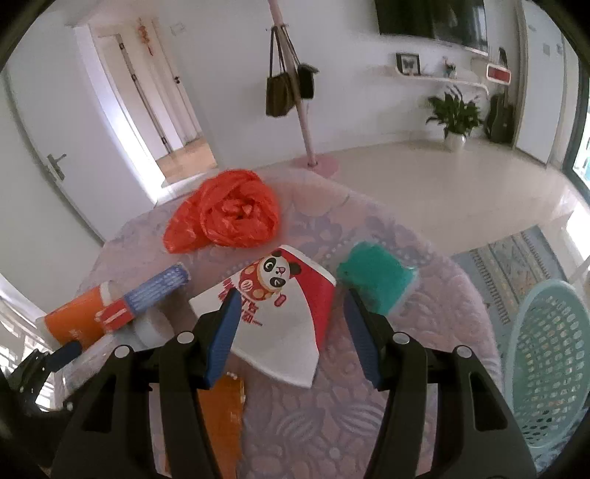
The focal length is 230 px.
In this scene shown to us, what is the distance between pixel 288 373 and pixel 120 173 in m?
1.962

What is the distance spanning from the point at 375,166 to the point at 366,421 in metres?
1.544

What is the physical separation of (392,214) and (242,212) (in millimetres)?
143

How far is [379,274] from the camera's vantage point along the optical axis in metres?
0.149

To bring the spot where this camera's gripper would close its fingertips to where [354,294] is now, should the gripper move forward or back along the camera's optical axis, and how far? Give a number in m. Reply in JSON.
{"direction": "back", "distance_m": 0.022}

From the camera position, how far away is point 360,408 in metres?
0.115

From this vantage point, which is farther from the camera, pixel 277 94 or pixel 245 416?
pixel 277 94

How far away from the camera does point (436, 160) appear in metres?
1.365

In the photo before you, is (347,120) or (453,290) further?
(347,120)

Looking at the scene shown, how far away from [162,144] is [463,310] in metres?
3.439

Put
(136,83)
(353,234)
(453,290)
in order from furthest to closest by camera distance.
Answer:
(136,83) > (353,234) > (453,290)

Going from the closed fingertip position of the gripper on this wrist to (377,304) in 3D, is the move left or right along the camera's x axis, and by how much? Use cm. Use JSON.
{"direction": "right", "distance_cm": 5.4}

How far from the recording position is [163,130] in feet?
8.036

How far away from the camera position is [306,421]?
11.7cm

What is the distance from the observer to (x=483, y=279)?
0.441 m

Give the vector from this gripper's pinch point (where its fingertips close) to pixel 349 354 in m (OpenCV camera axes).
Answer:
(0.037, 0.043, 0.012)

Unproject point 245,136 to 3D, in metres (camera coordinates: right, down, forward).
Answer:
(-0.357, -0.752, 1.505)

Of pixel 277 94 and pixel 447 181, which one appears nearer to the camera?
pixel 277 94

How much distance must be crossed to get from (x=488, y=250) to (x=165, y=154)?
137.26 inches

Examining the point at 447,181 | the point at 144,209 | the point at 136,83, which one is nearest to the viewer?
the point at 447,181

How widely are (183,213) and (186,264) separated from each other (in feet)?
0.189

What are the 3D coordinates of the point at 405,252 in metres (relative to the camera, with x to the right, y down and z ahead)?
(0.095, 0.010, 0.179)

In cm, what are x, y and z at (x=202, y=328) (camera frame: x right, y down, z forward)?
(-3.8, 3.6, 8.4)

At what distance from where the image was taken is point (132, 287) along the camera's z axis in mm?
225

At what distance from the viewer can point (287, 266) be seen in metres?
0.139

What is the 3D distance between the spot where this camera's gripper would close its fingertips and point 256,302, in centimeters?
2.4

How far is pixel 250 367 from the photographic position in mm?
149
